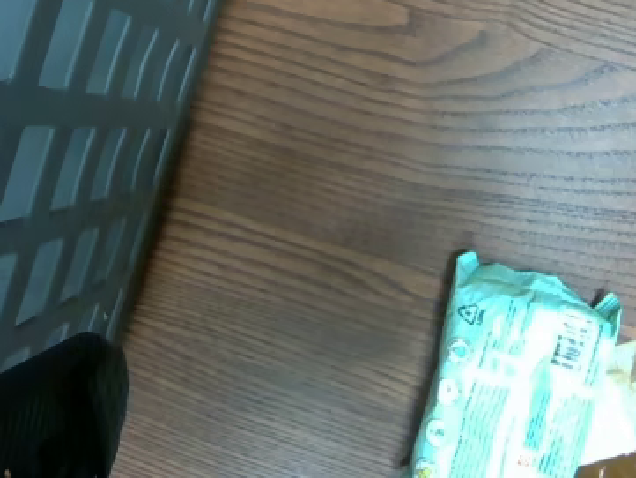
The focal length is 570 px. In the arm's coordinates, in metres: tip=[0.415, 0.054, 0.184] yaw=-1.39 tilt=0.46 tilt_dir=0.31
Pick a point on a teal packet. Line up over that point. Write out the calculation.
Teal packet: pixel (525, 337)
Going straight down, the gripper lands at: (411, 234)
Gap right in the image ~ 0.052 m
Gap up in the image ~ -0.042 m
Image right, in the arm's axes = (cos(yaw), sin(yaw)) = (cos(-1.39), sin(-1.39)) = (0.180, -0.984)
Image up, in the arm's axes = (-sin(yaw), cos(yaw)) = (0.984, 0.180)
Move = gap right * image right + gap up * image up = 0.052 * (0.180, -0.984) + (-0.042) * (0.984, 0.180) = (-0.032, -0.059) m
Goal = tip + move = (0.415, 0.054) + (-0.032, -0.059) = (0.383, -0.005) m
Distance to move = sqrt((-0.032)**2 + (-0.059)**2) = 0.067 m
Already lined up (within 0.02 m)? 0.067 >= 0.02, so no
